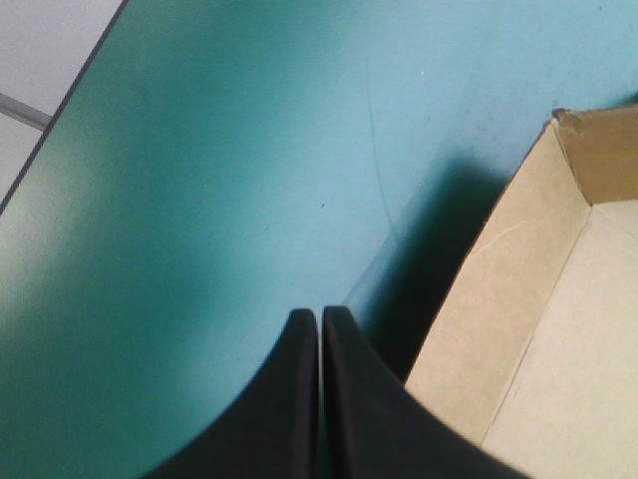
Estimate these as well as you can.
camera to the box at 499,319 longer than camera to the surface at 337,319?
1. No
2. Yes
2
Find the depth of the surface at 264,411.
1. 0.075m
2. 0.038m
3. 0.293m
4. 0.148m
1
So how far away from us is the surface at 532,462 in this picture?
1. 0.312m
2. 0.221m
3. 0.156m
1
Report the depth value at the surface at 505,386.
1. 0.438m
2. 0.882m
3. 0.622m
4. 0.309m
4
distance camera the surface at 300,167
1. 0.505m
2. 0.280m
2
